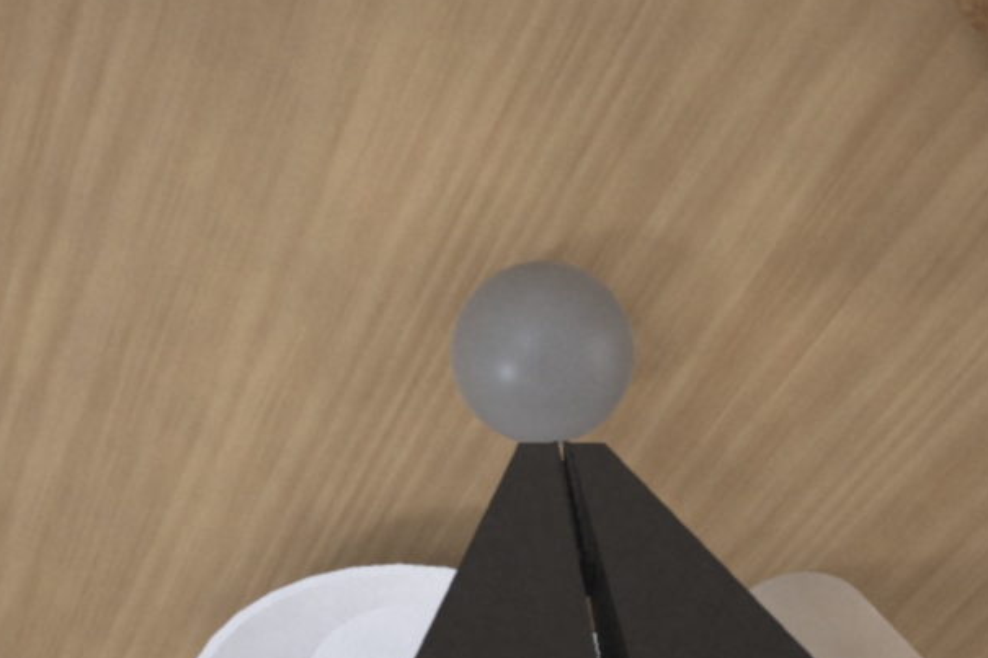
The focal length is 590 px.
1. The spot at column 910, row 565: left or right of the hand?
Right
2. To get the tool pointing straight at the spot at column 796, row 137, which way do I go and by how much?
0.062 metres right, then 0.046 metres up
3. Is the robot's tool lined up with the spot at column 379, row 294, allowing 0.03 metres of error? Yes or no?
No
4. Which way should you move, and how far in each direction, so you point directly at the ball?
0.001 metres left, then 0.007 metres up
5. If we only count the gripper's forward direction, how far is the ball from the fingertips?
Approx. 0.027 metres
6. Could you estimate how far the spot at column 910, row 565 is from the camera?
Approx. 0.180 metres
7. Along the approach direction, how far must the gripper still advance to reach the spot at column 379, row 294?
Approx. 0.069 metres
